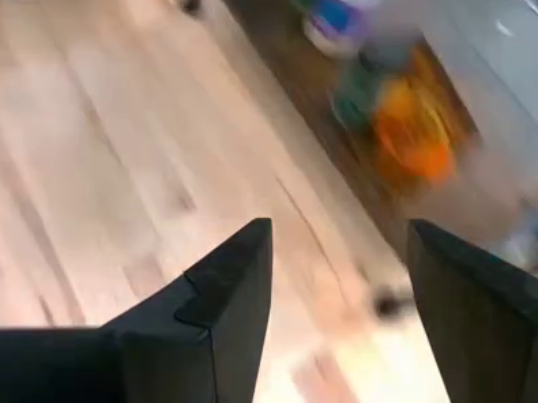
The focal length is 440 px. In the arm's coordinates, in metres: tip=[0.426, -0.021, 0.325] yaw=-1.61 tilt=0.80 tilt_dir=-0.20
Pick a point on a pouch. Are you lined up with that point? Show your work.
Pouch: at (416, 131)
Where the gripper would land if lowered vertically: (251, 326)
Gap right in the picture ≈ 0.104 m
Gap up in the picture ≈ 0.126 m
Picture right, in the arm's axes = (cos(yaw), sin(yaw)) = (cos(-1.61), sin(-1.61)) = (-0.039, -0.999)
Picture up, in the arm's axes = (-sin(yaw), cos(yaw)) = (0.999, -0.039)
Move = gap right * picture right + gap up * picture up = 0.104 * (-0.039, -0.999) + 0.126 * (0.999, -0.039) = (0.122, -0.109) m
New position = tip + move = (0.426, -0.021) + (0.122, -0.109) = (0.548, -0.130) m
Distance to move = sqrt(0.122^2 + (-0.109)^2) = 0.164 m
Lined up (within 0.02 m)? 0.164 >= 0.02, so no
